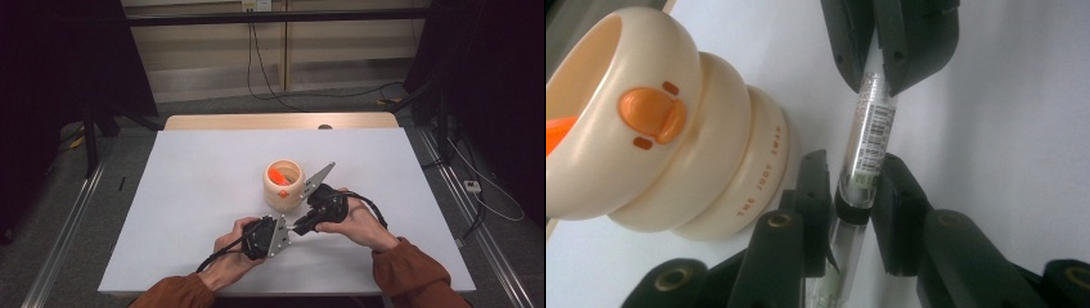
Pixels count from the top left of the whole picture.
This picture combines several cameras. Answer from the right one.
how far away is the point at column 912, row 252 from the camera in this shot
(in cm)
7.3
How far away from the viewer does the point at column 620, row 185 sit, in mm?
109
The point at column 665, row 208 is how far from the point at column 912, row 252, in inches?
4.3
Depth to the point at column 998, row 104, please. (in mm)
129
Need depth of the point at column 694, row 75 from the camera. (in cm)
12.2
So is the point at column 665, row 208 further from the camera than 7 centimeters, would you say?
yes
